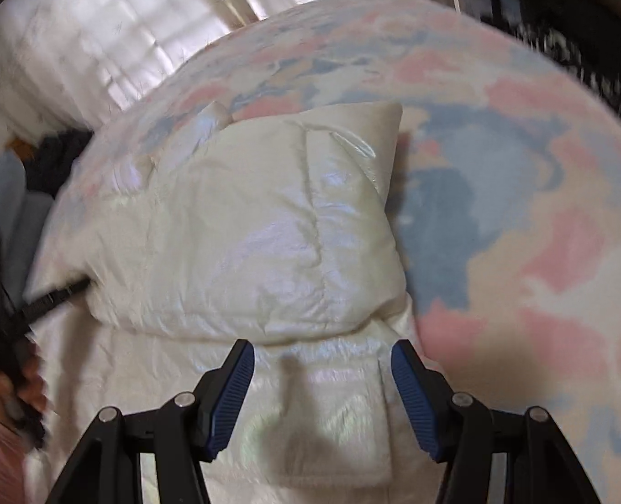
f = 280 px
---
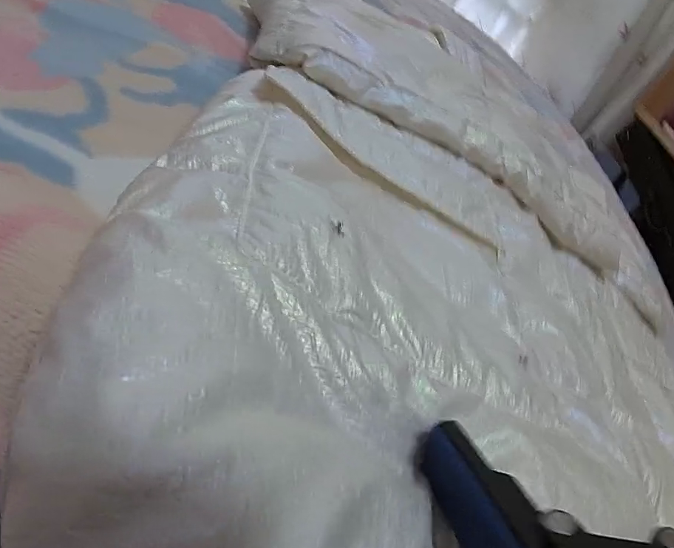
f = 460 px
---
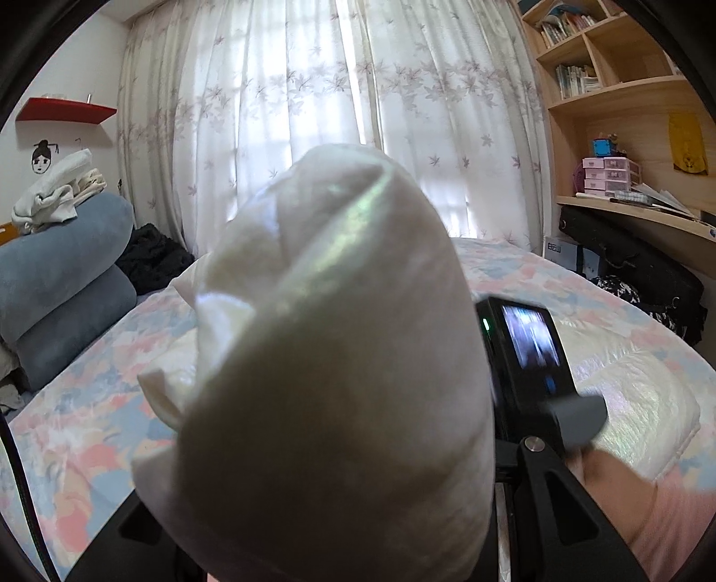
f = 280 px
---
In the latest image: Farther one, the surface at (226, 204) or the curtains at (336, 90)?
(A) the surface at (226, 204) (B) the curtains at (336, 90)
(A) the surface at (226, 204)
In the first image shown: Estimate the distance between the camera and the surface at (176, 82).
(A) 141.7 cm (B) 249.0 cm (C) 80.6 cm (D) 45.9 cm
(C) 80.6 cm
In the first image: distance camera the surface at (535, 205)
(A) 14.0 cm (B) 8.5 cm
(A) 14.0 cm
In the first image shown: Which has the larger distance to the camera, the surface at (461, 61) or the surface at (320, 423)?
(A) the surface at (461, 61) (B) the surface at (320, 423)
(A) the surface at (461, 61)
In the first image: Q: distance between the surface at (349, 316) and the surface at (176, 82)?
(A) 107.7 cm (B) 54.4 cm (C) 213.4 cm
(A) 107.7 cm
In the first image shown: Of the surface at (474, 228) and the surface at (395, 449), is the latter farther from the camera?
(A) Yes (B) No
(B) No
